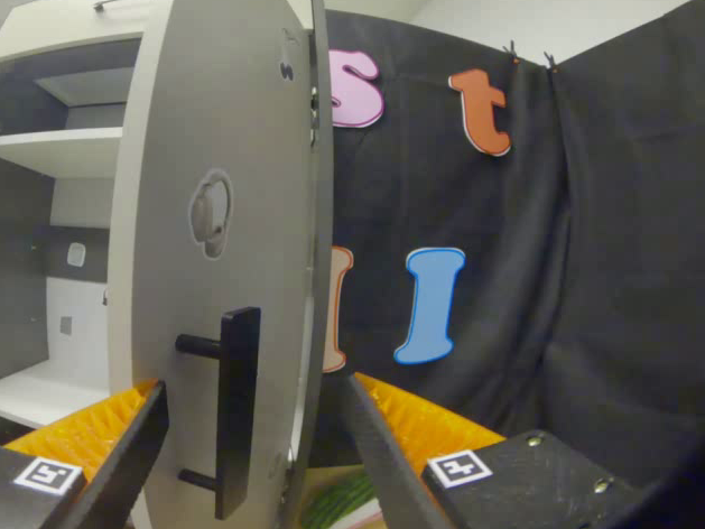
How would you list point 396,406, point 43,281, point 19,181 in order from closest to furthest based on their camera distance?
point 396,406 → point 19,181 → point 43,281

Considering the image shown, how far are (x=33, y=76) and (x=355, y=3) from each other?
1829mm

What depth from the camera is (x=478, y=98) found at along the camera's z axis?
2.435ft

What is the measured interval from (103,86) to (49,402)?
0.59 meters

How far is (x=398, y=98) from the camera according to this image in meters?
0.70

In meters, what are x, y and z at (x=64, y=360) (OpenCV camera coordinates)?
(-0.528, 0.231, 0.501)

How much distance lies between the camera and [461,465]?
0.08 metres

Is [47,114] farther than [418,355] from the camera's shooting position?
No

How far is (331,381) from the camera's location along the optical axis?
30.14 inches

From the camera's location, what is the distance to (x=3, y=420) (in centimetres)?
28.7

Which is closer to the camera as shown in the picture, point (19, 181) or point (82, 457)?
point (82, 457)

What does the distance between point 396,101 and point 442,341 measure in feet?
1.98

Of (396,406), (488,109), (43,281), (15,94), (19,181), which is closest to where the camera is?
(396,406)

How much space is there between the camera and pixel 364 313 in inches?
29.56

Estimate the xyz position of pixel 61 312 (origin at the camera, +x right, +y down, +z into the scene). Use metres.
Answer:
(-0.528, 0.119, 0.500)

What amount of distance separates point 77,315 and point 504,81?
1146 millimetres

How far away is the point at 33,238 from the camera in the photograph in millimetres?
435

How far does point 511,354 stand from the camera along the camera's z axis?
0.85 metres

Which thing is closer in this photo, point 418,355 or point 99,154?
point 99,154

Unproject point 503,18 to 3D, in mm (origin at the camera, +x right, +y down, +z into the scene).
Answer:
(688, -1008, 996)

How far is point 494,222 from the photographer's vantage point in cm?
78.5

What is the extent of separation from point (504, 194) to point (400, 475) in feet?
2.68

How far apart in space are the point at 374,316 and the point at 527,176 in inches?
20.62
